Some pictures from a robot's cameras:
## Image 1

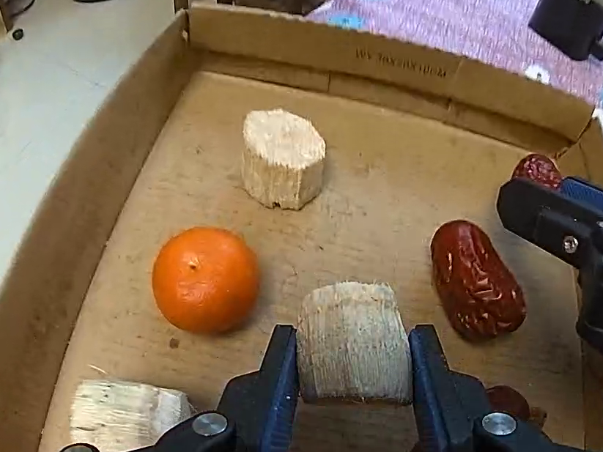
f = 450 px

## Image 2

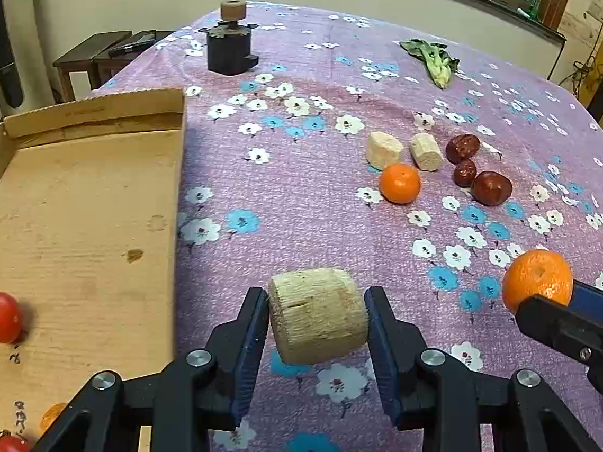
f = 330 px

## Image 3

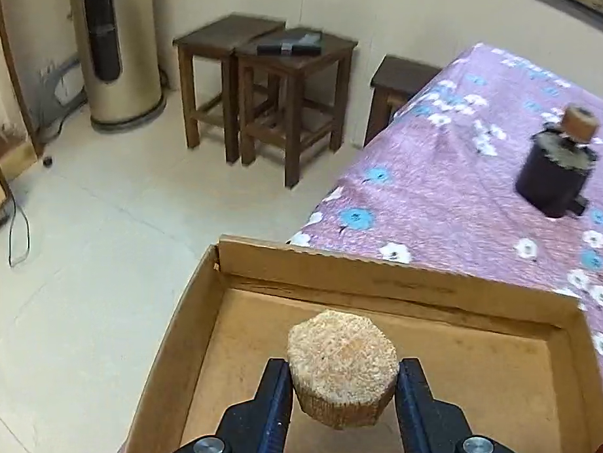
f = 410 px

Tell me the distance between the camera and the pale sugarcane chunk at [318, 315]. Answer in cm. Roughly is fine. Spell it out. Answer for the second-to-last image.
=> ten centimetres
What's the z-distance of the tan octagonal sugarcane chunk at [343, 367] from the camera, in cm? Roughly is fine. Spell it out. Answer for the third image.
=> eleven centimetres
